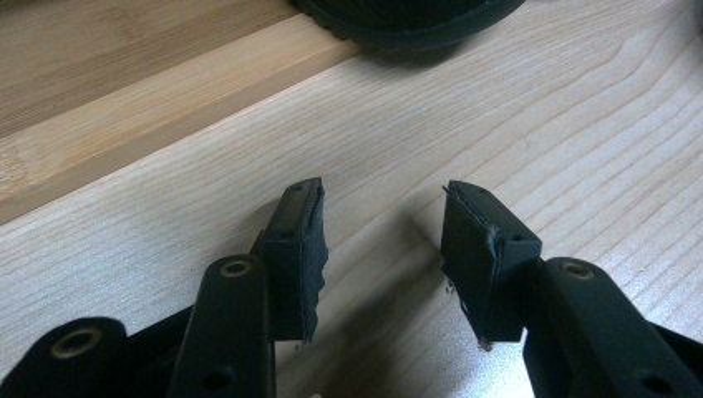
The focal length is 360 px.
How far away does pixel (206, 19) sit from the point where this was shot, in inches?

Somewhere near 5 inches.

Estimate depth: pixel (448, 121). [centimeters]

13 centimeters from the camera.

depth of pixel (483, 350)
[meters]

Approximately 0.10 meters.

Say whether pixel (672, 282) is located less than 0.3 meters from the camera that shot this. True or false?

True

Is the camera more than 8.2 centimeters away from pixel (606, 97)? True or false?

True

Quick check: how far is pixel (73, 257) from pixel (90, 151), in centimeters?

Looks like 3 centimeters.

